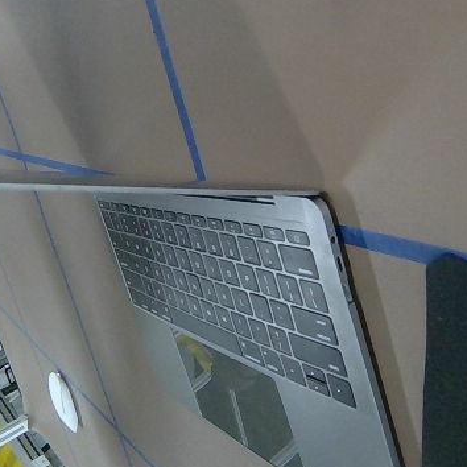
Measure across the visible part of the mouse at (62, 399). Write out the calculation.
True size ~ 11.0 cm
Opposite edges: (53, 372), (73, 432)
Size in pixels = sqrt((73 - 53)**2 + (432 - 372)**2) = 63 px
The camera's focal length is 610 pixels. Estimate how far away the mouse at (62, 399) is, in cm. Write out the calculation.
Depth = focal length * true size / size in pixels = 610 * 11.0 / 63 = 106.5 cm
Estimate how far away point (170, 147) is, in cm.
40.3
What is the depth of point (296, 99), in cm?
28.4
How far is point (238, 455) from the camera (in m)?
0.50
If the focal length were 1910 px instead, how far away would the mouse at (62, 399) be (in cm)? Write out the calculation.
Depth = focal length * true size / size in pixels = 1910 * 11.0 / 63 = 333.5 cm
